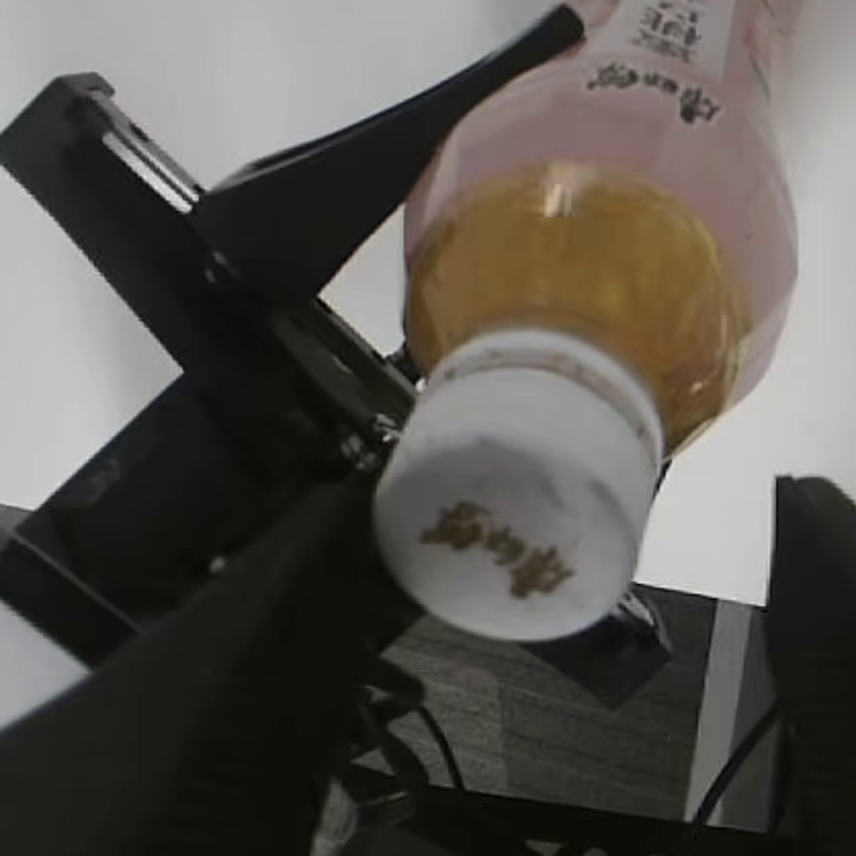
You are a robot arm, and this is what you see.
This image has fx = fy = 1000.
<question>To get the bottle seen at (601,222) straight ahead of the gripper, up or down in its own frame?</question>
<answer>up</answer>
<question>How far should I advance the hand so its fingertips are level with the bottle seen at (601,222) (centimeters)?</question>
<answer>1.5</answer>
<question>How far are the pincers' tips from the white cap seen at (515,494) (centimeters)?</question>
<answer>2.6</answer>
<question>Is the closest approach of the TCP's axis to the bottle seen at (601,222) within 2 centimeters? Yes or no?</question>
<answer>No.</answer>
